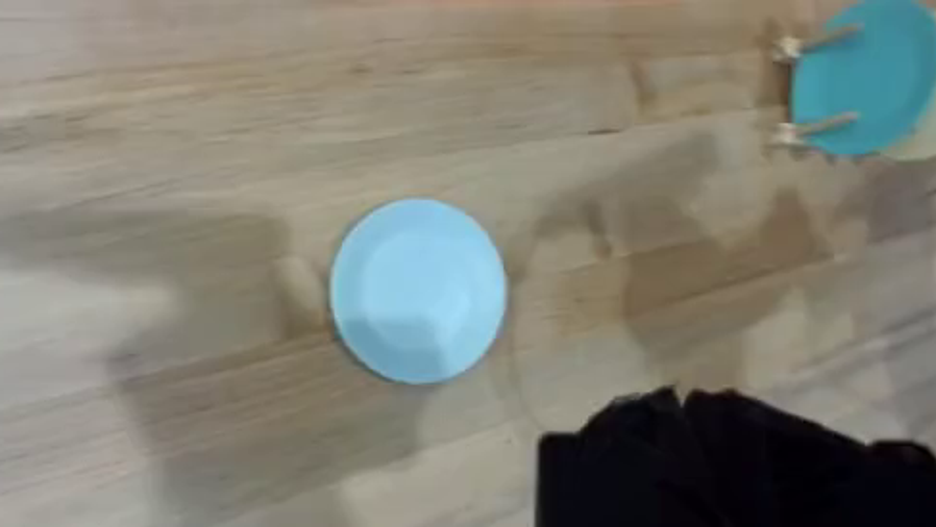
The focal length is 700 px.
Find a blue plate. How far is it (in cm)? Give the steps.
Pixel: (418, 272)
Edge pixels: (418, 199), (418, 383)
Size in pixels = 383 - 199 = 184 px
Actual size ≈ 11.5 cm
Depth = focal length * actual size / size in pixels = 700 * 11.5 / 184 = 43.8 cm
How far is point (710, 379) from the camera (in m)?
0.56
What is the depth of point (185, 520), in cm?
38.8
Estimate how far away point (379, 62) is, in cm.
42.6
